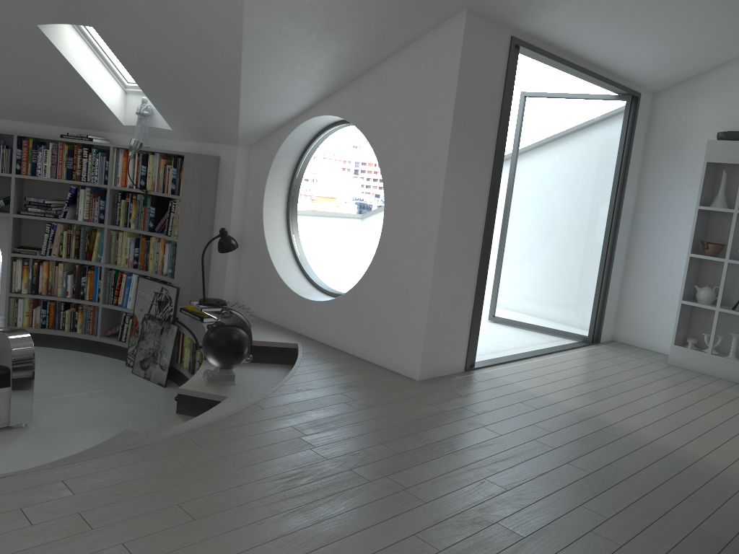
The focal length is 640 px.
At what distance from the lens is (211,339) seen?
4.22m

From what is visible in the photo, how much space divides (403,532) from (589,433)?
5.70ft

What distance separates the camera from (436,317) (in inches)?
172

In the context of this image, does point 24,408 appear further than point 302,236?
No

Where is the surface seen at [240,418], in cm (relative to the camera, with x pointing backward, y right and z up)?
(-333, -67, -84)

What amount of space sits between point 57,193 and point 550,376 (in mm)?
5019

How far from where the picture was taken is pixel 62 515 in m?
2.27

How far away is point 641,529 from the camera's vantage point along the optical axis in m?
2.67

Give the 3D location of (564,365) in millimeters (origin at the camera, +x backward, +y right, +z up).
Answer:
(-5231, 1596, -880)

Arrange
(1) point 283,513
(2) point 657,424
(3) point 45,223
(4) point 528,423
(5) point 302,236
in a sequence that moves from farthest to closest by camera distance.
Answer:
(5) point 302,236
(3) point 45,223
(2) point 657,424
(4) point 528,423
(1) point 283,513

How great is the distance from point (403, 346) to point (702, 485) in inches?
77.5

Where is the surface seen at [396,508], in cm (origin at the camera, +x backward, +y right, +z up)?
(-259, 11, -102)

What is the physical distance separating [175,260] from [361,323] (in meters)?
2.01

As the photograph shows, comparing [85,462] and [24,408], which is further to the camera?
[24,408]

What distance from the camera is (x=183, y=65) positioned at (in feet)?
15.5

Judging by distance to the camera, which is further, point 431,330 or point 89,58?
point 89,58

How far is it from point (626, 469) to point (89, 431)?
3546mm

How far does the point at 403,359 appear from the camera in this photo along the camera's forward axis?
14.5 ft

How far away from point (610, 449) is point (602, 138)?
2514 cm

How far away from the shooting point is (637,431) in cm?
386

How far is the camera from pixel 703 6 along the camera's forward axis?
4.58 meters

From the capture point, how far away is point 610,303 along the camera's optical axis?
629 centimetres

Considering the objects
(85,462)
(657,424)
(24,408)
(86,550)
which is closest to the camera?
(86,550)
